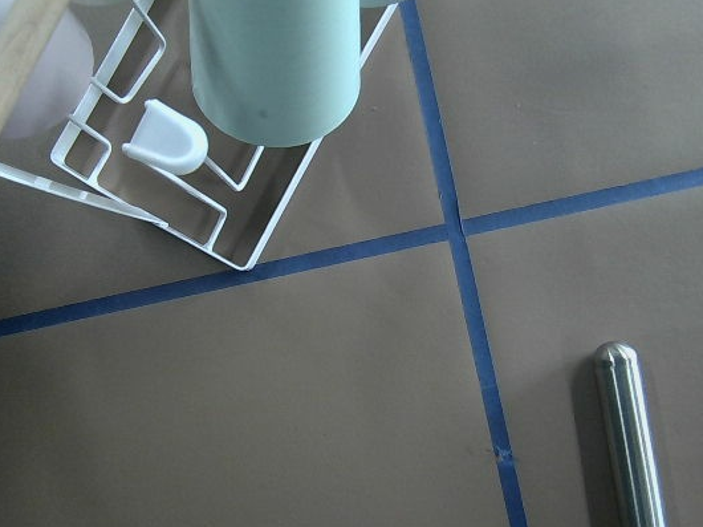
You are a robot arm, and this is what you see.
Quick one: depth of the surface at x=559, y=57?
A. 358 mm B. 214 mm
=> A
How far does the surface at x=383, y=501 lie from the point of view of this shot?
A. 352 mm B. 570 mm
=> A
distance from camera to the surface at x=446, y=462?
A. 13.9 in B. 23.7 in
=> A
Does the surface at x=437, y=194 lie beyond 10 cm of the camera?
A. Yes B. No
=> A
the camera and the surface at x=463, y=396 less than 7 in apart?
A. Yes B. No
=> B
